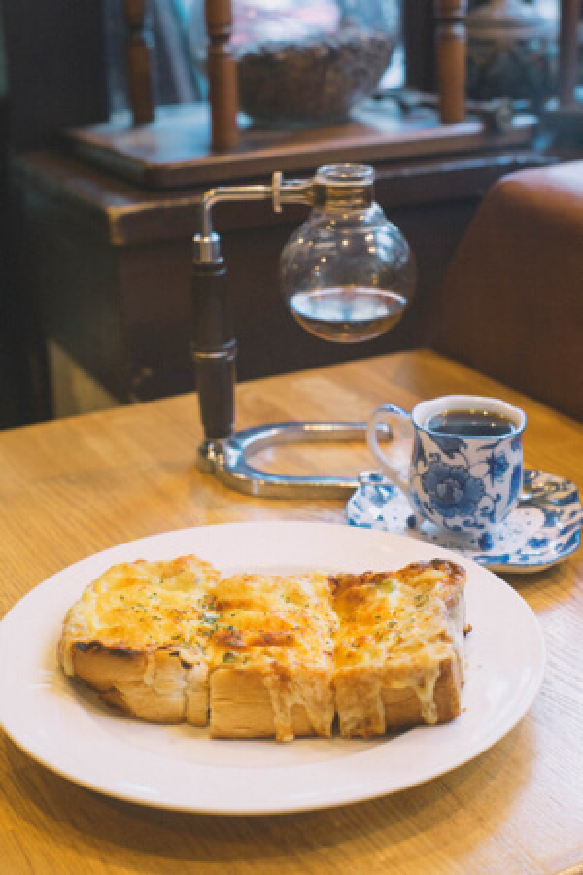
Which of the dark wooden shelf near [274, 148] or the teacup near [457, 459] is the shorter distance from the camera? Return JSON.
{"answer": "teacup"}
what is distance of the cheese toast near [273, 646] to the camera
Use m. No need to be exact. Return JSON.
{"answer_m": 0.81}
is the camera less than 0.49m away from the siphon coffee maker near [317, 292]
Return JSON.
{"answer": false}
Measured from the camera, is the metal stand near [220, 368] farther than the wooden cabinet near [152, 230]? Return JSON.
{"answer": false}
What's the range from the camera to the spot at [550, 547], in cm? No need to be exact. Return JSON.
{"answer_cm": 95}
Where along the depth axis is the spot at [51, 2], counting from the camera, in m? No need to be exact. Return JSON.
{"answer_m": 1.59}
